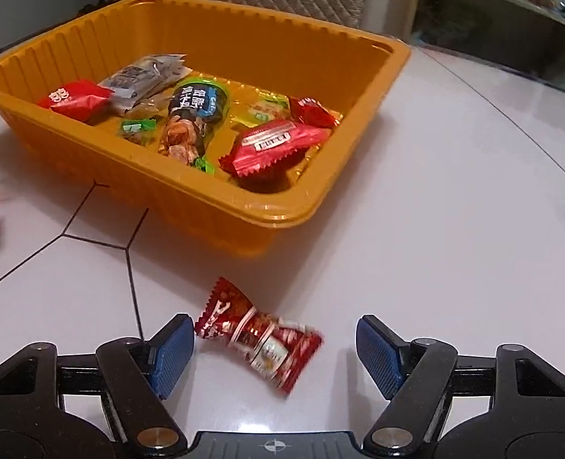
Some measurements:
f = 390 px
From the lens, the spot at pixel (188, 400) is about 0.158 m away.
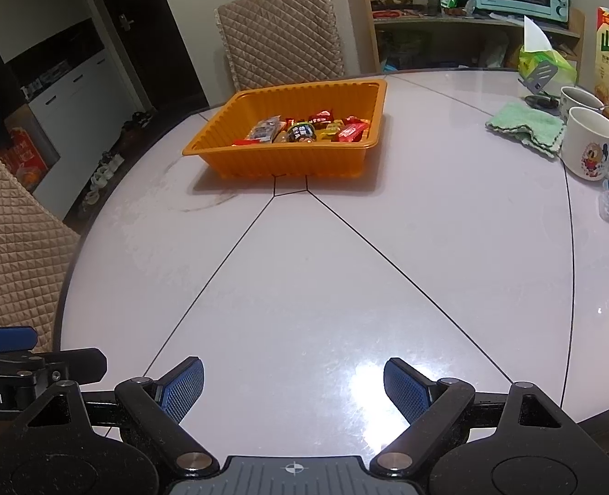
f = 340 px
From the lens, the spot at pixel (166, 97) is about 2.958 m away.
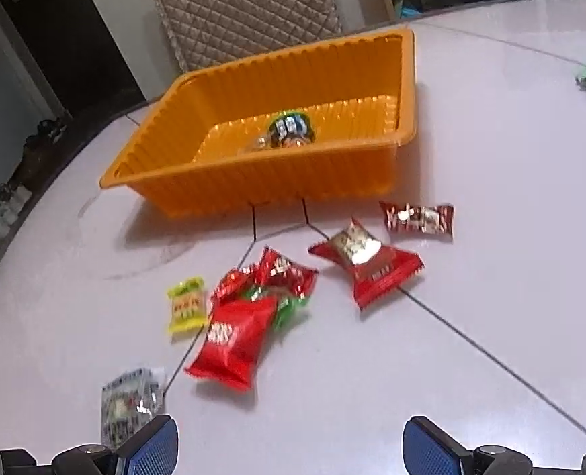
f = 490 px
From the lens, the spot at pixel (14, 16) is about 2.672 m away.
